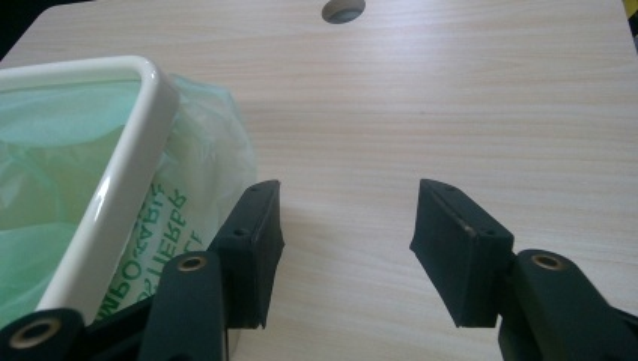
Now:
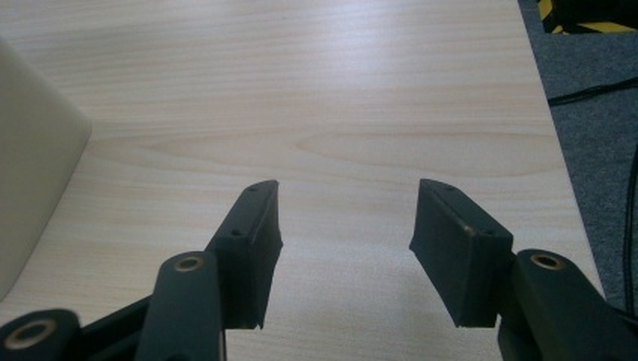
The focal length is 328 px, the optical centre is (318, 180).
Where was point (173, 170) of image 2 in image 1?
[347, 262]
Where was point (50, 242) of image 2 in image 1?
hidden
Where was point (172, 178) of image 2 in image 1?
[347, 269]
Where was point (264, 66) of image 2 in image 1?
[411, 165]
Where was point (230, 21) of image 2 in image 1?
[370, 110]
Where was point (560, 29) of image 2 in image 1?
out of view
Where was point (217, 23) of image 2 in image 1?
[357, 109]
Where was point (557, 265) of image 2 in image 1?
on the gripper
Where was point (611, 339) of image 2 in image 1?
on the gripper
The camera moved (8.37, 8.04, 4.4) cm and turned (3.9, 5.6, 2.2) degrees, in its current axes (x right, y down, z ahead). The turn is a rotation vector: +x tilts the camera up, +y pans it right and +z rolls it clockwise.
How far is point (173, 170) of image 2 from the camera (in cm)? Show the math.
In image 1: (347, 262)
Lens distortion: small
Without the rotation = (347, 262) rotated by (-3.9, -5.6, -2.2) degrees = (319, 285)
Disparity in x = 319 − 173 = 146 px
Pixels from centre = 319 − 318 = 1 px
Depth = (focal length × move right − pixels from centre × move ahead) ÷ disparity = (328 × 8.37 − 1 × 4.4) ÷ 146 = (2745.36 − 4.4) ÷ 146 = 2740.96 ÷ 146 = 18.8 cm
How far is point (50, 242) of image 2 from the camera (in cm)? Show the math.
In image 1: hidden, so can't triangulate
Estimated depth ≈ 17.9 cm
